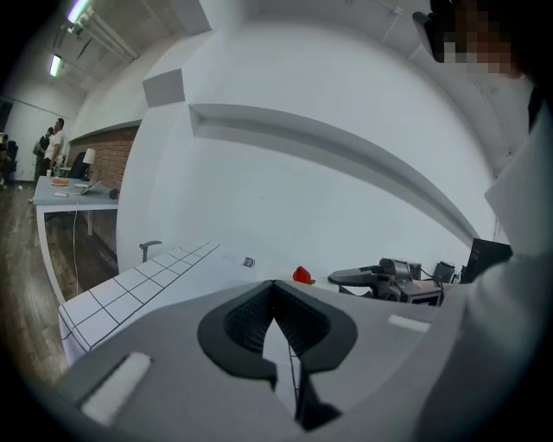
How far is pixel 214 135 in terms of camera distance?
63.2 cm

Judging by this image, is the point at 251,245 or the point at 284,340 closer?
the point at 284,340

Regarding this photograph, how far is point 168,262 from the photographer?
1.007ft

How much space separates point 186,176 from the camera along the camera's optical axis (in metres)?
0.661

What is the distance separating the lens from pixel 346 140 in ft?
1.756

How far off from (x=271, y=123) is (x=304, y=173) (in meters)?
0.316

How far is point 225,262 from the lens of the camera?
435 millimetres

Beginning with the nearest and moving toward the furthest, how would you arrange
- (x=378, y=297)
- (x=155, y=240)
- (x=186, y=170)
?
(x=378, y=297) < (x=155, y=240) < (x=186, y=170)

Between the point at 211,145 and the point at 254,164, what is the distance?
291mm

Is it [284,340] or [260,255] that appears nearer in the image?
[284,340]

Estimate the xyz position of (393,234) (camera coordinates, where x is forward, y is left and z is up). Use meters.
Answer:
(0.669, -0.745, -0.090)

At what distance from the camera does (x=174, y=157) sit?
557mm

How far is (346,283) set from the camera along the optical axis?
19.5cm

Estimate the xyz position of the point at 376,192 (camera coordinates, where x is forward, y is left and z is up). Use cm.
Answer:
(64.5, -57.9, 16.6)

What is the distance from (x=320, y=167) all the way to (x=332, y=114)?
0.871ft

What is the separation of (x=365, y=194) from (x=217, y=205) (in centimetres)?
83.3

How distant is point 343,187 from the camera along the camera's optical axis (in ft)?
2.130

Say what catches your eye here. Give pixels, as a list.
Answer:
- strawberry (301,276)
